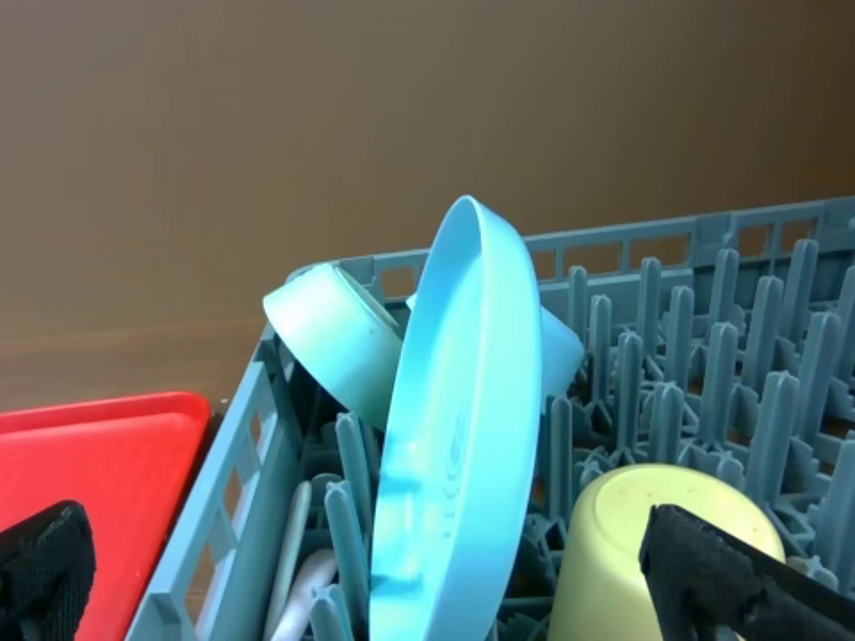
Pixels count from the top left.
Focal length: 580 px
the white utensil handle at (x=312, y=570) forward offset from fingertips along the gripper's axis:
143 mm
wrist cam up-down from the gripper's centerline to the white utensil handle at (x=312, y=570):
down: 169 mm
the white utensil handle at (x=312, y=570) lateral offset from jaws:
left: 30 mm
